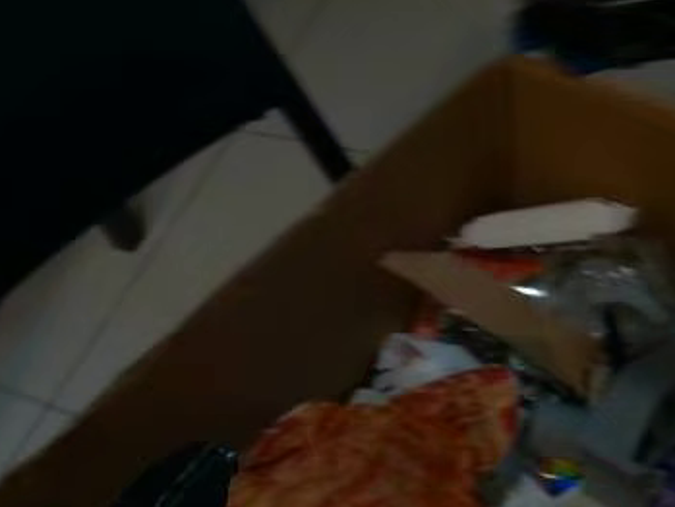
How far back is the point at (461, 211) relative to the point at (93, 444), as seen by the camera?
A) 86 millimetres
B) 126 millimetres
-> B
Length of the straight line joining the point at (461, 211) and the point at (213, 488)?
A) 415 millimetres
B) 1805 millimetres
C) 866 millimetres
-> A
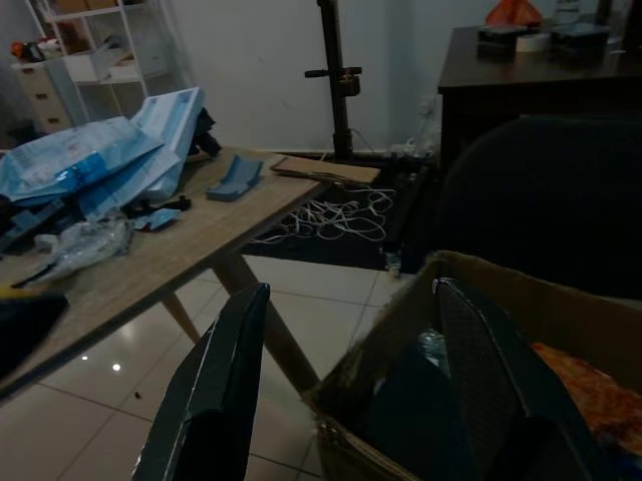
How far back is the point at (158, 242) relative to the point at (78, 341), as seen by the camera?
A) 234 millimetres
B) 164 millimetres
C) 115 millimetres
-> C
Length of the straight line joining the point at (158, 242) and the point at (78, 341)?
A) 73 millimetres
B) 138 millimetres
-> B
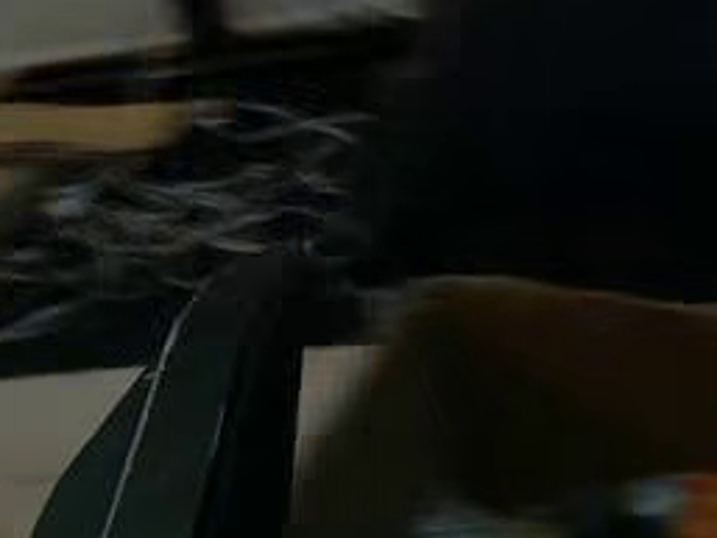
Length of the straight line joining the point at (556, 294) and the point at (431, 140)?
A) 131 millimetres
B) 206 millimetres
C) 84 millimetres
-> A
